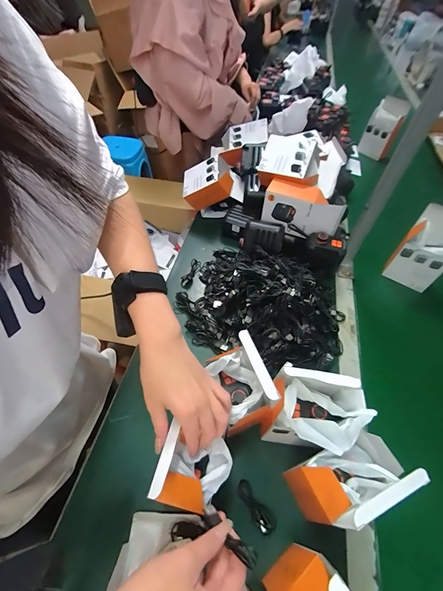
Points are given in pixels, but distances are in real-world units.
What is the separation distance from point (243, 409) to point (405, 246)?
54.6cm

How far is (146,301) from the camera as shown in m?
0.30

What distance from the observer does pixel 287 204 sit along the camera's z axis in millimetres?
626

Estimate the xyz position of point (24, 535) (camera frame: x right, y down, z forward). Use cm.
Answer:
(-28.6, 34.8, 40.1)

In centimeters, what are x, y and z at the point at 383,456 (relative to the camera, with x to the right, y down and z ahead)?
(19.1, 19.0, 32.6)

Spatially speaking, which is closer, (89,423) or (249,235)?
(89,423)

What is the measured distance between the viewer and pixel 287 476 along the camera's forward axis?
0.40 m

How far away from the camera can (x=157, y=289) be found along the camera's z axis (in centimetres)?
31.1

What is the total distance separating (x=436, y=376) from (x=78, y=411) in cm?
64.2

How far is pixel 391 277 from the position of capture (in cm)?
69.8

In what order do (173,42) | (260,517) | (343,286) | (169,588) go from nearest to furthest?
(169,588) → (260,517) → (343,286) → (173,42)

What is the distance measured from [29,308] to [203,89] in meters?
0.88

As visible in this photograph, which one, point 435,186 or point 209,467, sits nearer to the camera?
point 209,467

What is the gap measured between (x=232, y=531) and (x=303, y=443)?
0.22m

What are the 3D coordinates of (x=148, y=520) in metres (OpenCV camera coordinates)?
(-0.102, 0.313, 0.384)

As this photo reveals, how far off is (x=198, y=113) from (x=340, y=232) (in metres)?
0.60

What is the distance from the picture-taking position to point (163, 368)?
0.29m

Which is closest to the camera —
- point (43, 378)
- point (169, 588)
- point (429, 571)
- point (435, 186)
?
point (169, 588)

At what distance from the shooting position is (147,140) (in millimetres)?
1130

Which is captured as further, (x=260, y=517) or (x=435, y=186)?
(x=435, y=186)

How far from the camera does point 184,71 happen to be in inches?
32.73

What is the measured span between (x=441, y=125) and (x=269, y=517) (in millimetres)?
1638

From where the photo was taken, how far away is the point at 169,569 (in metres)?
0.21
